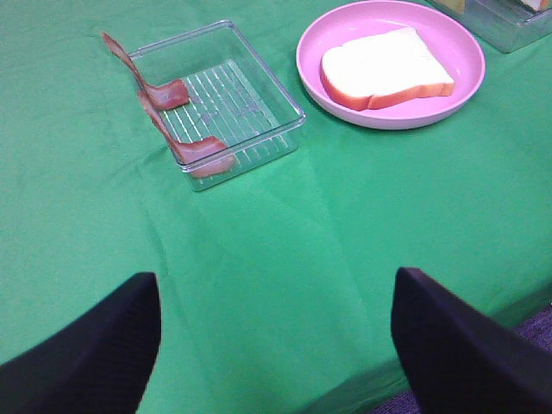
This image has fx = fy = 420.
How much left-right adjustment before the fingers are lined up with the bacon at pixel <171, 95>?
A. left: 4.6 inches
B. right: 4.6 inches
A
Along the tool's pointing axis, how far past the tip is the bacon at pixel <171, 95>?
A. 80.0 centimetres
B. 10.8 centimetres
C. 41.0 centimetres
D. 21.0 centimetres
C
